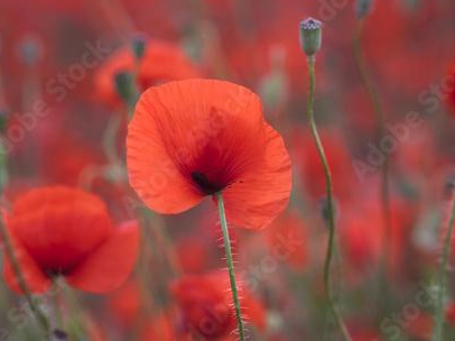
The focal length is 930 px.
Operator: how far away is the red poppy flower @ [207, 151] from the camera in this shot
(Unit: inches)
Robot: ~15.0 inches.
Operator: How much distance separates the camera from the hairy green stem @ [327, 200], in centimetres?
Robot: ~40.7 centimetres.
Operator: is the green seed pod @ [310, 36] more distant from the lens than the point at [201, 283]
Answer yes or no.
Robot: No.
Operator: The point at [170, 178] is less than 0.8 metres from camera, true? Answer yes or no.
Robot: Yes.
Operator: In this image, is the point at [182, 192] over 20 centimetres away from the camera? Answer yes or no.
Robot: Yes.
